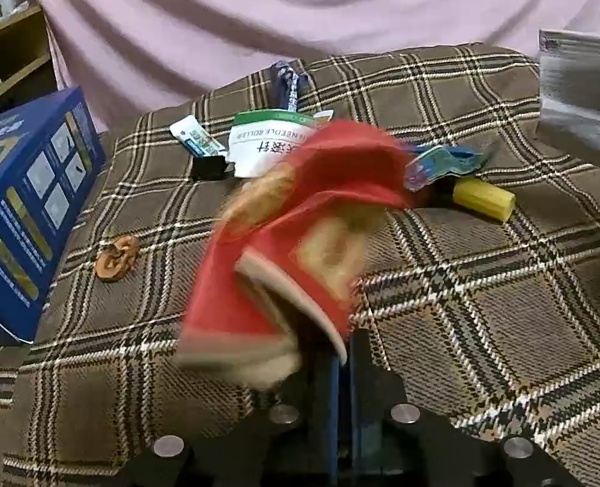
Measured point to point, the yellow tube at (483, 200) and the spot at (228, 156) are 14 cm apart.
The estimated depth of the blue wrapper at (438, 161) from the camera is 18 cm.
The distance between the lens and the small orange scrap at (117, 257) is 18 cm.
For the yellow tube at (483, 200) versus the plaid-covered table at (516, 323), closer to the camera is the plaid-covered table.
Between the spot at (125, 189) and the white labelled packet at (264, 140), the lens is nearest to the white labelled packet at (264, 140).
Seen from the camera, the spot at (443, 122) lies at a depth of 24 cm.
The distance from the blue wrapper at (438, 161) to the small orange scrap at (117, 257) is 18 cm.
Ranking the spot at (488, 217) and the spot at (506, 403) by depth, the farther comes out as the spot at (488, 217).
